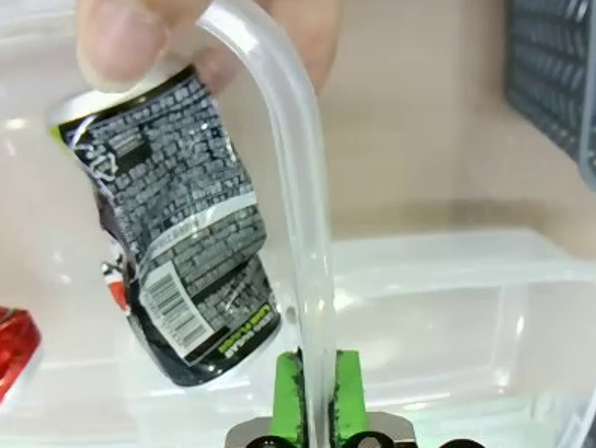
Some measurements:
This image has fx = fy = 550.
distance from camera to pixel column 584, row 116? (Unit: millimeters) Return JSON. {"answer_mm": 239}
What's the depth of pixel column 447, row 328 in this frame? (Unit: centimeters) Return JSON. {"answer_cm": 42.5}
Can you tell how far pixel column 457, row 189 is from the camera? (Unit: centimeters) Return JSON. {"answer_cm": 37.6}
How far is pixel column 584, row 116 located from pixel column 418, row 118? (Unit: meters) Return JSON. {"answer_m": 0.130}
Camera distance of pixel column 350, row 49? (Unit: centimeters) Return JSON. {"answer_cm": 33.2}
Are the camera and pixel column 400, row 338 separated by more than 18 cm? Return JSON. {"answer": true}
